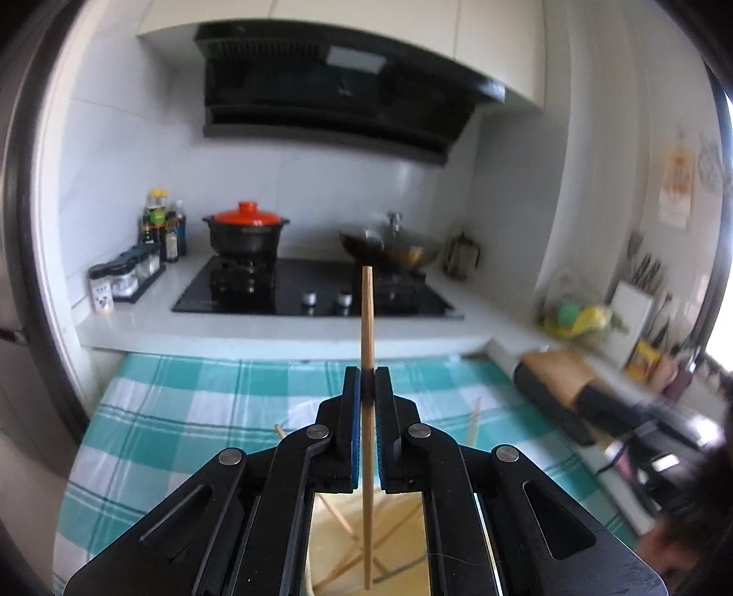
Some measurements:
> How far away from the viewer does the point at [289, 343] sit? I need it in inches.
21.4
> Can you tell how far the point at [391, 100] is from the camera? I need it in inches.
28.6
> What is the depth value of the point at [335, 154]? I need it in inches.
36.3
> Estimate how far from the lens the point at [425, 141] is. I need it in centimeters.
87.9
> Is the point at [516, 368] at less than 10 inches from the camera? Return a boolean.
False
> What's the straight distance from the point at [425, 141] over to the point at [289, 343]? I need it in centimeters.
82.6
